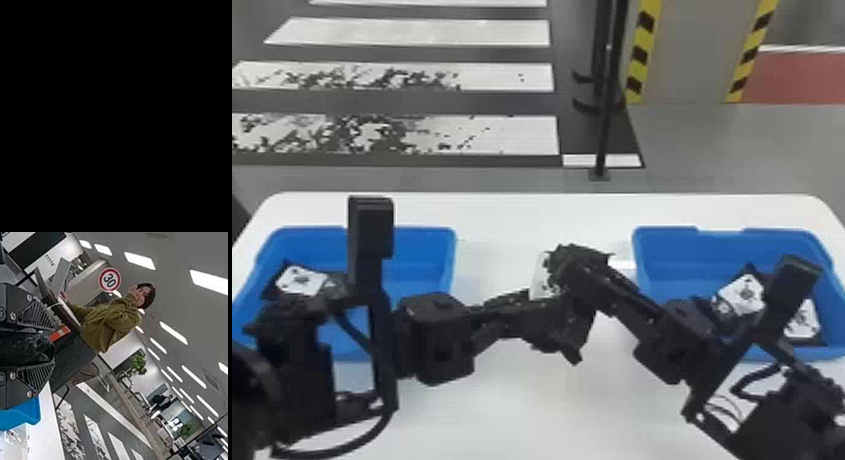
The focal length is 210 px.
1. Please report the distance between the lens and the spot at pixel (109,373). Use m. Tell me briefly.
7.15 m.
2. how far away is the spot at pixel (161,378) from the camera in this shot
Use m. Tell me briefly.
Estimated at 7.42 m.
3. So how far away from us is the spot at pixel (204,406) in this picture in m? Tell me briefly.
Roughly 7.08 m from the viewpoint.
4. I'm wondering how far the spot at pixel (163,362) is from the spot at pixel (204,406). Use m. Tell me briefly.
Best guess: 2.07 m.
